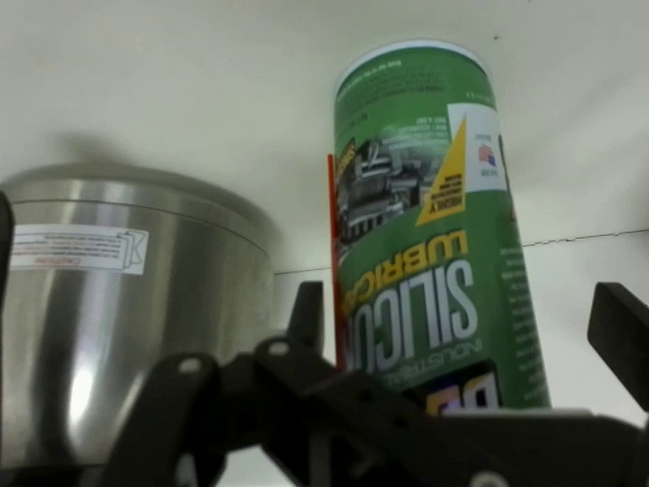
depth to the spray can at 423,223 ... 14.7 centimetres.
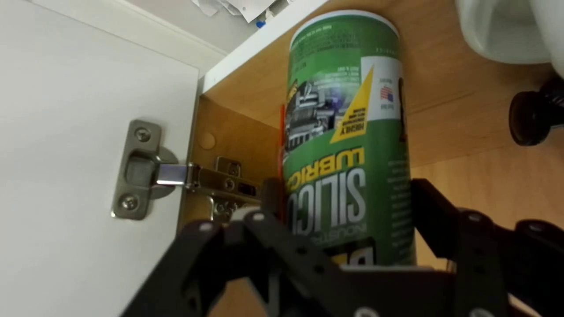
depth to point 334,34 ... 16.0 centimetres.
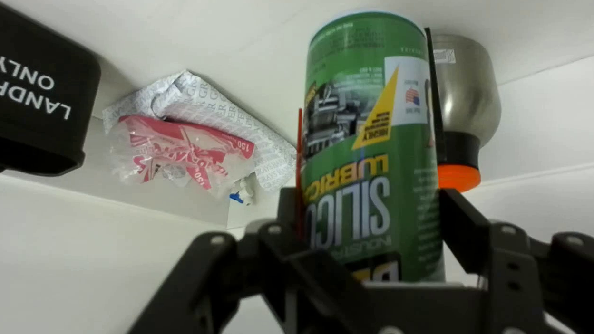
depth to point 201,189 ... 80.6 centimetres.
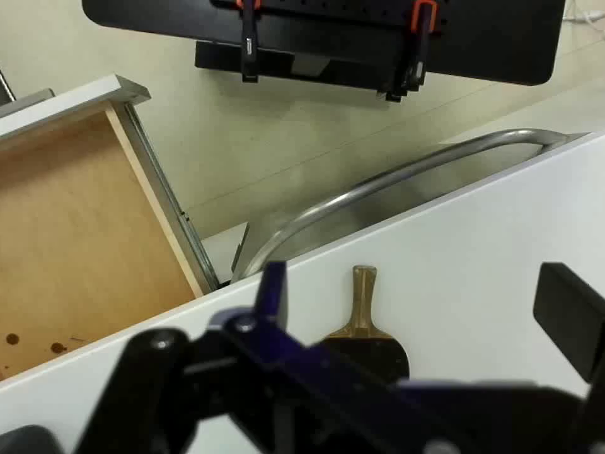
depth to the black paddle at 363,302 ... 59.5 centimetres.
